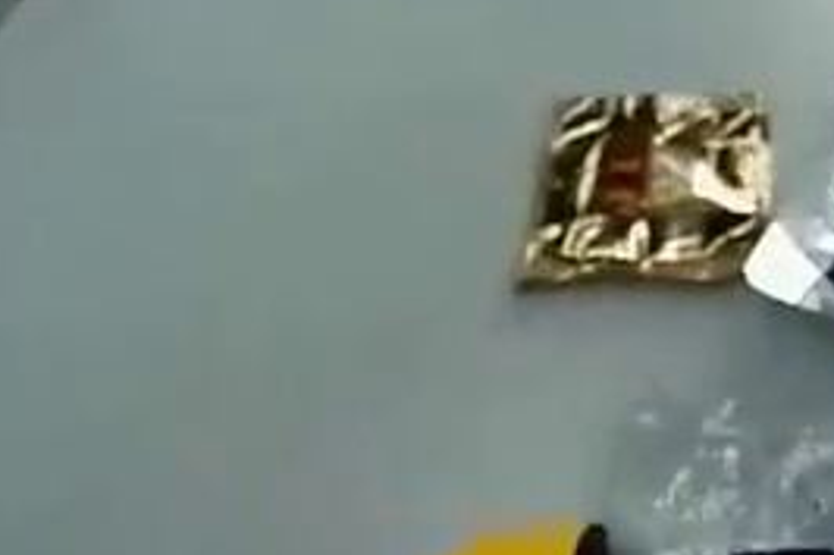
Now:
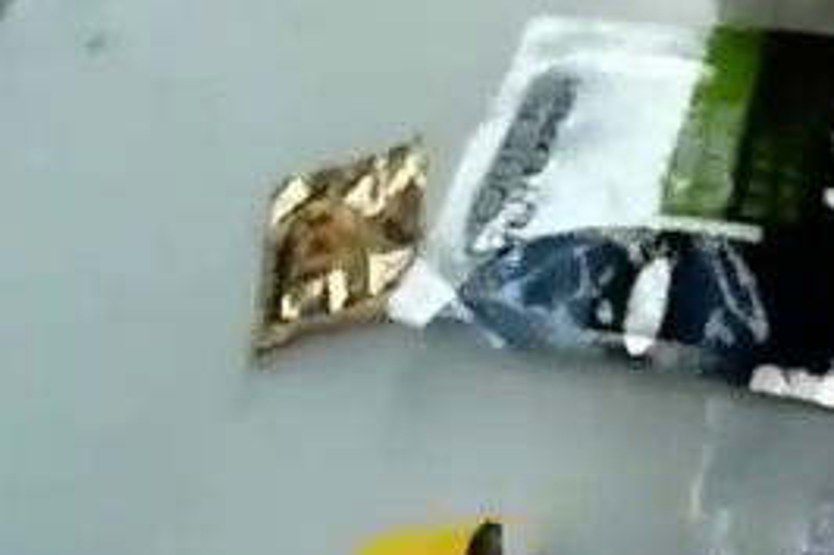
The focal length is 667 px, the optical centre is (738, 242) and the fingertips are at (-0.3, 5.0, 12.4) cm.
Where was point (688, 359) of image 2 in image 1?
out of view
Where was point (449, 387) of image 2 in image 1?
[785, 370]
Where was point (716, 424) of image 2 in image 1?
out of view
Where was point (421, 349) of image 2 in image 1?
[758, 324]
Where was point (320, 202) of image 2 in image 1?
[624, 134]
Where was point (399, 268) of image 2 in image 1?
[742, 231]
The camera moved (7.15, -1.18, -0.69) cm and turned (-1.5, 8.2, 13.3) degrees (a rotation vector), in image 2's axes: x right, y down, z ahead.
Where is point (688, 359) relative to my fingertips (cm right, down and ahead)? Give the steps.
Same point in image 1: out of view, so can't triangulate
Estimated depth ≈ 15.1 cm
Right of the camera = (x - centre x) × depth / focal length = (688 - 738) × 15.1 / 667 = -1.1 cm
Down from the camera = (y - centre y) × depth / focal length = (359 - 242) × 15.1 / 667 = 2.6 cm
From the fingertips = (right, down, depth) - fingertips = (-1.1, 2.6, 15.1) - (-0.3, 5.0, 12.4) = (-0.8, -2.4, 2.7) cm
Would the fingertips close on that exact spot? no
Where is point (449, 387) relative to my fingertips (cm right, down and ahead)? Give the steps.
Same point in image 1: (785, 370)
Lens distortion: too large to triangulate
Estimated depth ≈ 15.0 cm
Right of the camera ≈ -7.1 cm
Down from the camera ≈ 3.6 cm
From the fingertips = (right, down, depth) - fingertips = (-7.1, 3.6, 15.0) - (-0.3, 5.0, 12.4) = (-6.8, -1.4, 2.6) cm
Would the fingertips close on that exact spot? no
